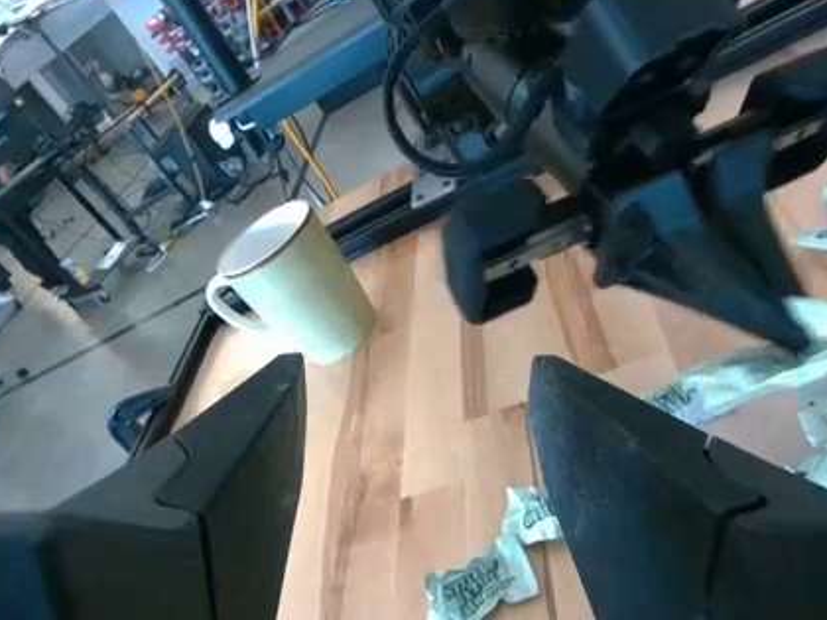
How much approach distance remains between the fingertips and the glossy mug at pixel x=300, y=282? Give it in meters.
0.374 m
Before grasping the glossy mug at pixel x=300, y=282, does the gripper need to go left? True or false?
true
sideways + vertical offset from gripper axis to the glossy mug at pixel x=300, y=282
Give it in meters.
0.060 m to the left, 0.124 m down
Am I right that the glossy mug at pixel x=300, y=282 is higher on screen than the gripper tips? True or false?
true
